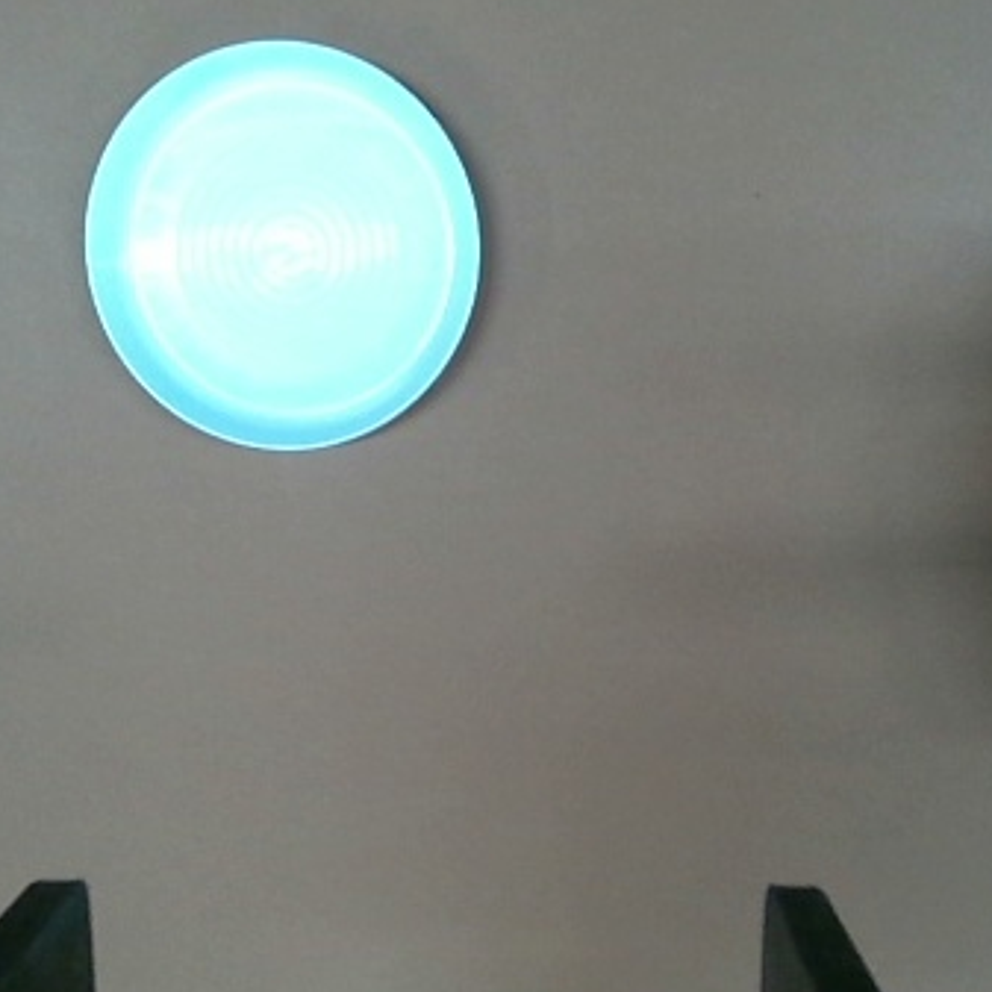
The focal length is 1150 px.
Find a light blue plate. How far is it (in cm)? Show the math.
Pixel: (284, 234)
Edge pixels: (282, 42), (282, 448)
Size in the image = 448 - 42 = 406 px
Actual size ≈ 18.5 cm
Distance = focal length · actual size / size in the image = 1150 · 18.5 / 406 = 52.4 cm
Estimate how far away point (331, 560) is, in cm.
57.4
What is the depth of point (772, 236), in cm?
53.1
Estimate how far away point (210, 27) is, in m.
0.526
